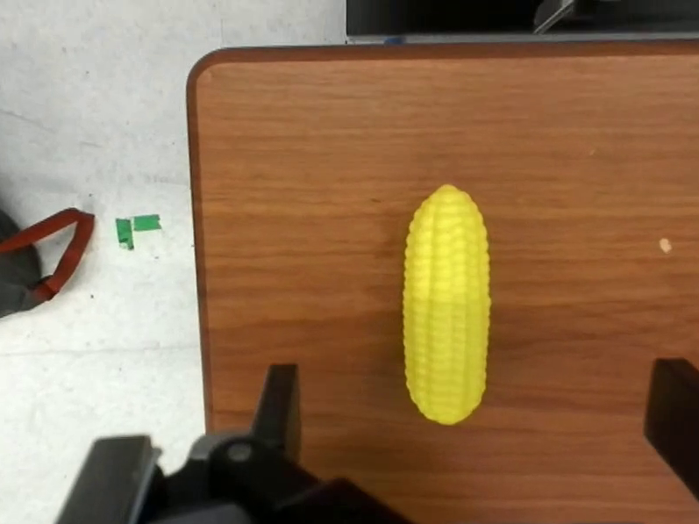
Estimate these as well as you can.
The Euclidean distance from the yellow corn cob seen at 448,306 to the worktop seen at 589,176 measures 8.7 centimeters.
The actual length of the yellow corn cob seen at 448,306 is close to 8.9 centimeters.
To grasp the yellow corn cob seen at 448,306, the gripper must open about 3.2 centimeters.
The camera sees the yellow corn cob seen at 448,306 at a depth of 22.7 centimeters.
